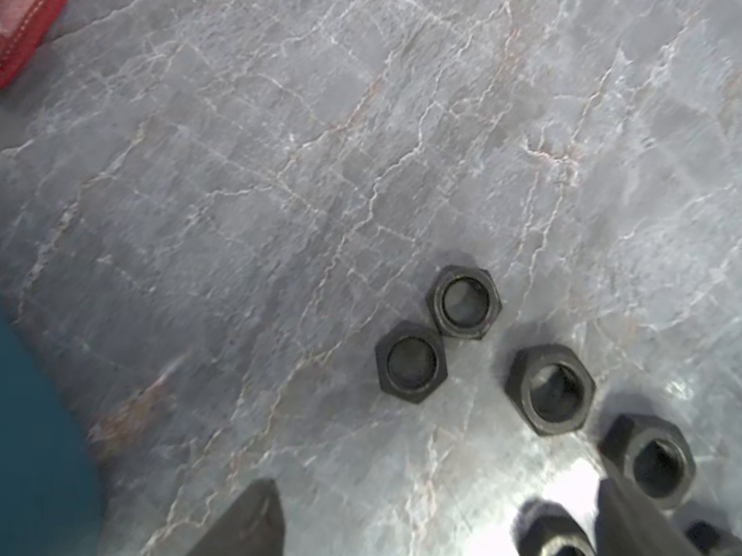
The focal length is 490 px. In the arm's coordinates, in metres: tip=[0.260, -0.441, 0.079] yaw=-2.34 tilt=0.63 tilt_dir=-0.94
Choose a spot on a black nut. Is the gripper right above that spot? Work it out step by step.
Black nut: at (410, 355)
Spot straight below the gripper: (409, 426)
Offset right in the image ≈ -0.001 m
Offset up in the image ≈ 0.021 m
Image right, in the arm's axes = (cos(yaw), sin(yaw)) = (cos(-2.34), sin(-2.34)) = (-0.696, -0.718)
Image up, in the arm's axes = (-sin(yaw), cos(yaw)) = (0.718, -0.696)
Move = offset right × image right + offset up × image up = -0.001 × (-0.696, -0.718) + 0.021 × (0.718, -0.696) = (0.016, -0.014) m
Target = tip + move = (0.260, -0.441) + (0.016, -0.014) = (0.276, -0.455) m
Distance to move = √(0.016² + (-0.014)²) = 0.021 m
Lined up (within 0.02 m)? 0.021 ≥ 0.02, so no
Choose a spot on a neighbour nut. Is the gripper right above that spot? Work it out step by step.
Neighbour nut: at (731, 555)
Spot straight below the gripper: (409, 426)
Offset right in the image ≈ 0.097 m
Offset up in the image ≈ -0.036 m
Image right, in the arm's axes = (cos(yaw), sin(yaw)) = (cos(-2.34), sin(-2.34)) = (-0.696, -0.718)
Image up, in the arm's axes = (-sin(yaw), cos(yaw)) = (0.718, -0.696)
Move = offset right × image right + offset up × image up = 0.097 × (-0.696, -0.718) + (-0.036) × (0.718, -0.696) = (-0.093, -0.045) m
Target = tip + move = (0.260, -0.441) + (-0.093, -0.045) = (0.167, -0.486) m
Distance to move = √((-0.093)² + (-0.045)²) = 0.103 m
Lined up (within 0.02 m)? 0.103 ≥ 0.02, so no
